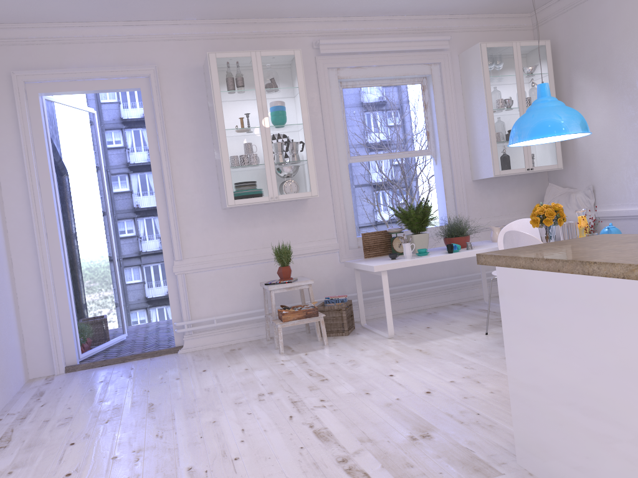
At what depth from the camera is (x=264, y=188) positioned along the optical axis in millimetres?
4777

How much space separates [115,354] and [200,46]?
2968 mm

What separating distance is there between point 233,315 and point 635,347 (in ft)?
12.7

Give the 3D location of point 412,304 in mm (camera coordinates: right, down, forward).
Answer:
(944, 660, 5598)

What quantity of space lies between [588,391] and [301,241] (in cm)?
369

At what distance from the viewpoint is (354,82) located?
556 centimetres

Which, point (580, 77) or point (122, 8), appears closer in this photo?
point (122, 8)

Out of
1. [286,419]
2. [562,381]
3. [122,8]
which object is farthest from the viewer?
[122,8]

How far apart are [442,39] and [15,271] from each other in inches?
177

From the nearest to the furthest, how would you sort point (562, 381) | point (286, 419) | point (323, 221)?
point (562, 381) < point (286, 419) < point (323, 221)

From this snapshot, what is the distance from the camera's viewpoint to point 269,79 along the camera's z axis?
4.78 meters

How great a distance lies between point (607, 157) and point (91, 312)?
16.8 feet

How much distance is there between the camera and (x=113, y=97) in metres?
7.94

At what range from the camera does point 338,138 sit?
542cm

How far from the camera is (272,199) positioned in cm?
480

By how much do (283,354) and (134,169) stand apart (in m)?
4.74

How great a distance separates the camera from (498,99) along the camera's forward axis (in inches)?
213

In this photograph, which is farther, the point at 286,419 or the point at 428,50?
the point at 428,50

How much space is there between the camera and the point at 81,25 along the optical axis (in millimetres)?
4664

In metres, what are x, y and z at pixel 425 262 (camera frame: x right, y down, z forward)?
(0.88, 0.20, 4.53)

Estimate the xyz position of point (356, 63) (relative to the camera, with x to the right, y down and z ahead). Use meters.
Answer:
(0.36, -1.73, 5.42)

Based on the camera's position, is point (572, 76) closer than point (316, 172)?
No

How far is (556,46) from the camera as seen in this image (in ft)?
18.6
